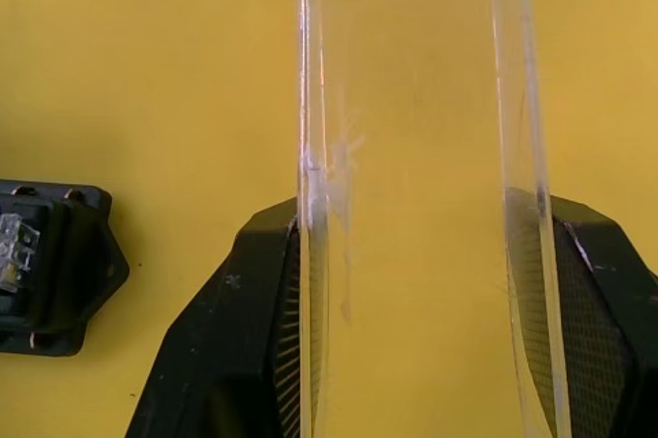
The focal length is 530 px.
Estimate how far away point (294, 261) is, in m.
0.074
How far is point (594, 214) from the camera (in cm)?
8.0
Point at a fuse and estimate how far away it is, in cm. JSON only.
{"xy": [14, 247], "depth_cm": 13.8}
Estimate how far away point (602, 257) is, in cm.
7.1
